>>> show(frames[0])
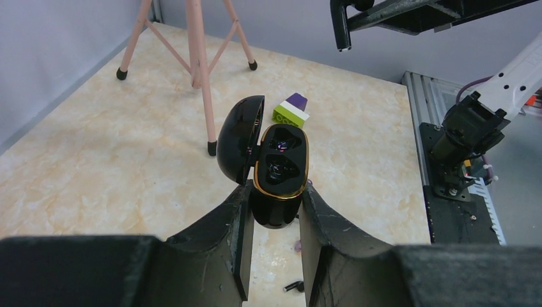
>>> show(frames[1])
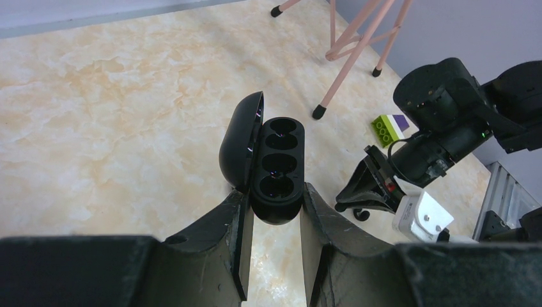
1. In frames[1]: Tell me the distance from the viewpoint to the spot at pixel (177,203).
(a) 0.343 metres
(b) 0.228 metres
(a) 0.343 metres
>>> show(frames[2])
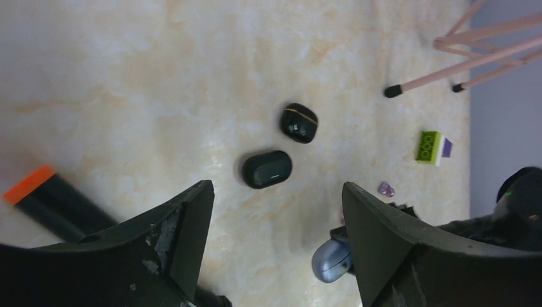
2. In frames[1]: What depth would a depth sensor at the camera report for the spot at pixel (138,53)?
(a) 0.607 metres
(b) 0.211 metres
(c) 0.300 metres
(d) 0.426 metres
(d) 0.426 metres
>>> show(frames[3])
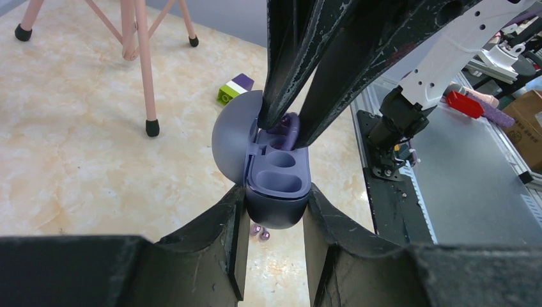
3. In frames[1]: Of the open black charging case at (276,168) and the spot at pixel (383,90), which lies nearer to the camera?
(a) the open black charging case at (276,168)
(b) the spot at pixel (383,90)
(a) the open black charging case at (276,168)
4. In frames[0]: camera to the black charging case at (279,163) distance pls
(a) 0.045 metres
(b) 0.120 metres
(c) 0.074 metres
(b) 0.120 metres
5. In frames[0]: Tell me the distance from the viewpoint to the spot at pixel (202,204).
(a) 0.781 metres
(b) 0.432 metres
(b) 0.432 metres
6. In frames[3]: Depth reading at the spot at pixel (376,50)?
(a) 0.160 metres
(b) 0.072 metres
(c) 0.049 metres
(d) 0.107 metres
(d) 0.107 metres
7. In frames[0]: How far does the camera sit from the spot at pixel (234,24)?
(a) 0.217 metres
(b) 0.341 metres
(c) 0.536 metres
(c) 0.536 metres
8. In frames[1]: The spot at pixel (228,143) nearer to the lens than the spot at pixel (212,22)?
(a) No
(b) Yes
(b) Yes
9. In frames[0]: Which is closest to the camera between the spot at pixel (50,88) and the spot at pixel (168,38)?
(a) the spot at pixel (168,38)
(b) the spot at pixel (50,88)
(b) the spot at pixel (50,88)
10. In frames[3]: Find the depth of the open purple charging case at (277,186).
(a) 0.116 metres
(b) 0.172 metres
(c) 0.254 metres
(a) 0.116 metres
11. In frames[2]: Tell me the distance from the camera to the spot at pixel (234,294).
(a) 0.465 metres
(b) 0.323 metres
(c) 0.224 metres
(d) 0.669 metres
(b) 0.323 metres
